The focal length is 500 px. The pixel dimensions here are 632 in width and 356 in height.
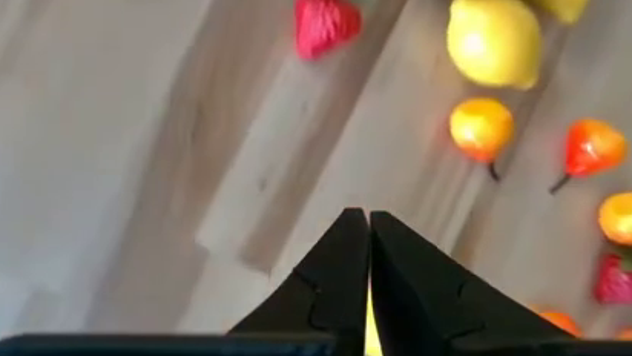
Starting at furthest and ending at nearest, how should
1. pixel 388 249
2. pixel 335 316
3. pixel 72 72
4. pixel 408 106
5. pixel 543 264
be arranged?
pixel 543 264 → pixel 408 106 → pixel 72 72 → pixel 388 249 → pixel 335 316

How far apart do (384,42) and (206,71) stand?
0.306ft

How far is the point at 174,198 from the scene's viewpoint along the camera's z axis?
0.794 feet

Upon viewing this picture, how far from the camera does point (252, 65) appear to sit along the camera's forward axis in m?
0.244

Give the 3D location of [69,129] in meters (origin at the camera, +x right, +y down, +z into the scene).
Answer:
(-0.113, -0.022, 0.227)

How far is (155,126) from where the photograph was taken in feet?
0.775

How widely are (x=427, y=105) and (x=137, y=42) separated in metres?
0.151

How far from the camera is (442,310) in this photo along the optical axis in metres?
0.065

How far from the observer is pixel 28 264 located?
229 mm

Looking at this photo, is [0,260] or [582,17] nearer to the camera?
[0,260]

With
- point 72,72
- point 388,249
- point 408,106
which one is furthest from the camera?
point 408,106

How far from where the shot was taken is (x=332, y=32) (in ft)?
0.752

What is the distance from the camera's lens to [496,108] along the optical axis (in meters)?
0.252

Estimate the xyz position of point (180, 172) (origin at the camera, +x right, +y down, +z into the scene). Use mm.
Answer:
(-66, -3, 241)

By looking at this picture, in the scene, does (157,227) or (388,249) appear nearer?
(388,249)

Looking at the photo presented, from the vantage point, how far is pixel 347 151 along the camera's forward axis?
26.1 cm

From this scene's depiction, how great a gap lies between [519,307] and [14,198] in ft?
0.747

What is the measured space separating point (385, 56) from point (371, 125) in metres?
0.037

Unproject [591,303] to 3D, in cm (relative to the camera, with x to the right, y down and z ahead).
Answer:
(17.2, 7.8, 31.0)

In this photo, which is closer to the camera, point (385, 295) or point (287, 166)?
point (385, 295)

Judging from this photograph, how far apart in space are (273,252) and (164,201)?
0.060 meters

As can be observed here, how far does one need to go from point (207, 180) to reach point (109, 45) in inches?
3.05

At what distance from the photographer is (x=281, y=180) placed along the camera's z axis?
0.834 feet
